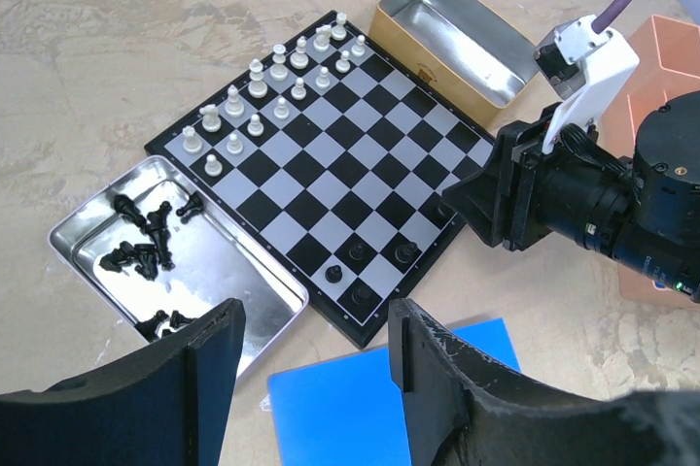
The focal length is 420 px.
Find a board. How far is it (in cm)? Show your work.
Pixel: (333, 184)
Endpoints: (243, 73), (440, 256)
Size in pixels = √((440 - 243)² + (256 - 73)²) = 269 px
Actual size ≈ 28.2 cm
Distance from the camera = focal length × actual size / size in pixels = 420 × 28.2 / 269 = 44.0 cm
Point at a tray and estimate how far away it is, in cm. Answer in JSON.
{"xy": [217, 262], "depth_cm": 38.5}
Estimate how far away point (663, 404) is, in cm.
3.2
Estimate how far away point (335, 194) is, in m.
0.414
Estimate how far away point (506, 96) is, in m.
0.515
